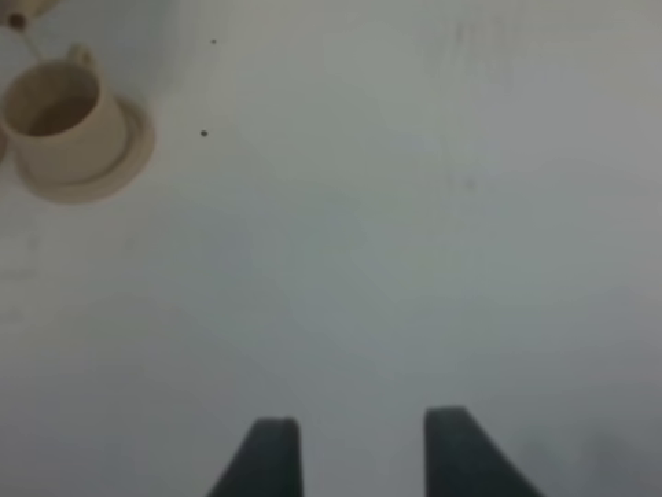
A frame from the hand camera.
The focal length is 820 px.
how far is the spot at pixel <512, 140> from the spot at pixel <232, 192> in real life
Report lengths in metres.
0.152 m
The spot at pixel <260, 315> or the spot at pixel <390, 37>, farther from camera?
The spot at pixel <390, 37>
Which is nearest the camera out of the spot at pixel <232, 192> and the spot at pixel <366, 359>?
The spot at pixel <366, 359>
How far back from the lens is the spot at pixel <264, 184> (metres)?
0.442 m
How far off is the spot at pixel <497, 129> from whoever took this picture (metres)?
0.449 m
What is the depth value of the spot at pixel <512, 140> (metres)?
0.444 m
Measure the spot at pixel <264, 184> to the spot at pixel <366, 359>, straight line. Report lengths in metres.
0.117 m
